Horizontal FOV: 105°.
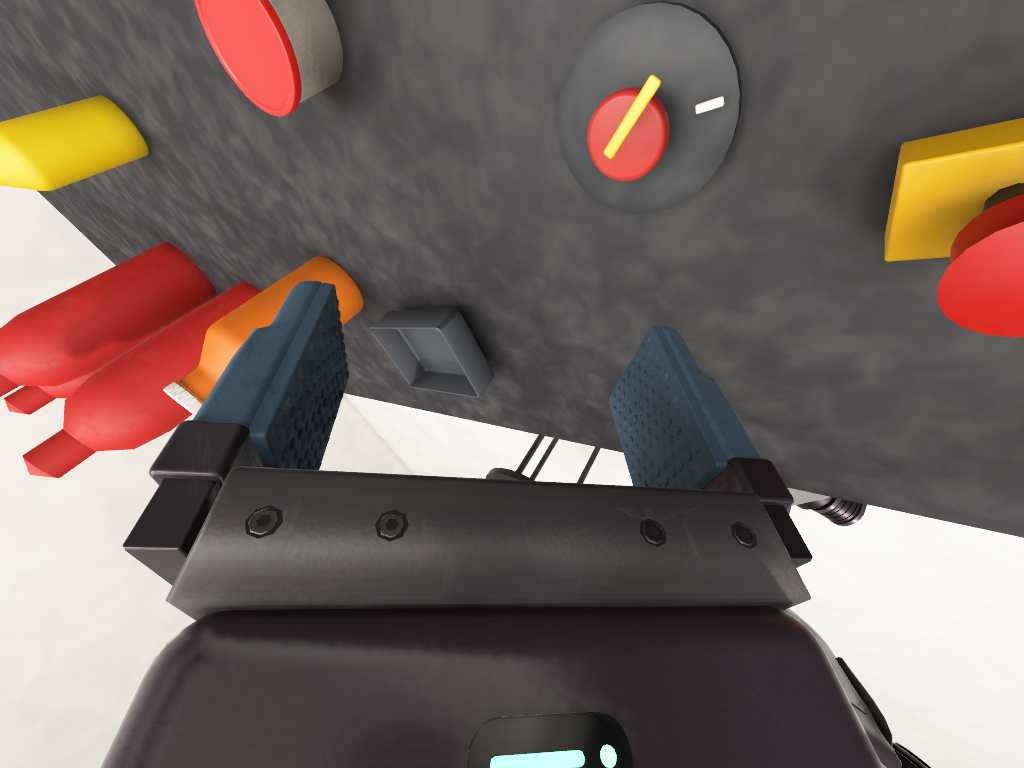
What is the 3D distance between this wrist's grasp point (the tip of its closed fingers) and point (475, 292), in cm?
44.7

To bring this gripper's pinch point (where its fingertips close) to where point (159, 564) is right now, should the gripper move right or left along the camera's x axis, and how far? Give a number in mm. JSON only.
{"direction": "left", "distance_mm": 50}

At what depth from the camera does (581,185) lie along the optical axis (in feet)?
1.192

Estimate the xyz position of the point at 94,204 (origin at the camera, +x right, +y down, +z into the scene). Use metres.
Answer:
(-1.271, -0.547, 1.195)

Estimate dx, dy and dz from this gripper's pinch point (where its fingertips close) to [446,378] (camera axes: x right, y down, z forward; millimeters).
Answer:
(-111, 1, 572)

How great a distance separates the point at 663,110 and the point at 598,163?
2.20 inches

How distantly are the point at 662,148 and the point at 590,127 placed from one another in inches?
2.23

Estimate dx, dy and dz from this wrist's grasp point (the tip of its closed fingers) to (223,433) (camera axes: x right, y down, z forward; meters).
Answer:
(-0.046, 0.020, -0.061)

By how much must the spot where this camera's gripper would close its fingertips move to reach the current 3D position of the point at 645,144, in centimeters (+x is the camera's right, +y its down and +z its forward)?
(10.3, -16.3, 15.5)

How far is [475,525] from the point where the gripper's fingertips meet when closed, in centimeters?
7.6

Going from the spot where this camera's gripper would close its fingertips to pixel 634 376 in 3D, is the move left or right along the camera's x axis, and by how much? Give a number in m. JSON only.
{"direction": "right", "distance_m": 0.047}

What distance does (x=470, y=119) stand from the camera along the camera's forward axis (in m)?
0.384

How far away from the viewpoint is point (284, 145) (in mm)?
554

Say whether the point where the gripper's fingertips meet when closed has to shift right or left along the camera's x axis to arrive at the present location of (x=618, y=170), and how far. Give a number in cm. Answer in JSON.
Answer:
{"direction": "right", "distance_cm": 8.9}

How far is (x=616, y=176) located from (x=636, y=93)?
0.180 feet

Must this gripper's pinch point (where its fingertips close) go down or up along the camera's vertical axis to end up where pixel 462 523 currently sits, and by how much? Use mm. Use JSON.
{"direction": "down", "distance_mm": 33}

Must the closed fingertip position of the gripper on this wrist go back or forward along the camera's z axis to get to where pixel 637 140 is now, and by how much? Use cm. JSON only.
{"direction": "forward", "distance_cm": 15.6}

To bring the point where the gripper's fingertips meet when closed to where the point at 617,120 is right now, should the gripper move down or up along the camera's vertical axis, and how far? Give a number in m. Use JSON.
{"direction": "up", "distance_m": 0.180}

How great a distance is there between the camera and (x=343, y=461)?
4352 millimetres

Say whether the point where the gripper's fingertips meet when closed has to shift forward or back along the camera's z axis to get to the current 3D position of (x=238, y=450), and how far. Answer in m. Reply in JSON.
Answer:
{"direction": "back", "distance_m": 0.061}
